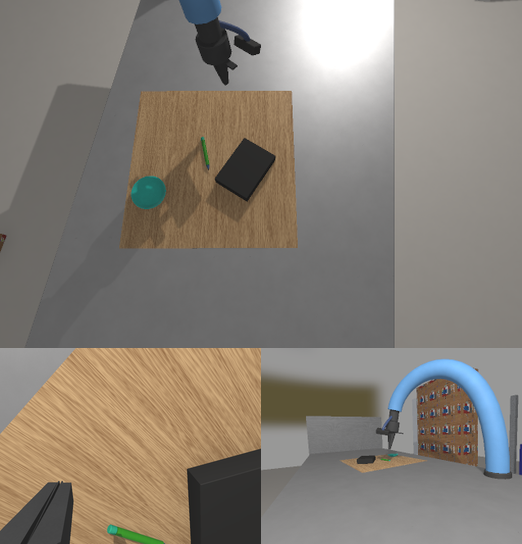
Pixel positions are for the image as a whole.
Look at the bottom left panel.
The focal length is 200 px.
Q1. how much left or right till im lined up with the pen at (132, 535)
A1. 3.9 cm right.

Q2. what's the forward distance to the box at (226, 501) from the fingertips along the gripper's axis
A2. 9.0 cm.

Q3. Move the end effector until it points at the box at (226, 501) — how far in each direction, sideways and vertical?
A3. 14.5 cm right and 8.8 cm down.

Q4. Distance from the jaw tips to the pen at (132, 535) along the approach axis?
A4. 9.5 cm.

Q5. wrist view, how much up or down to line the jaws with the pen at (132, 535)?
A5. 14.6 cm down.

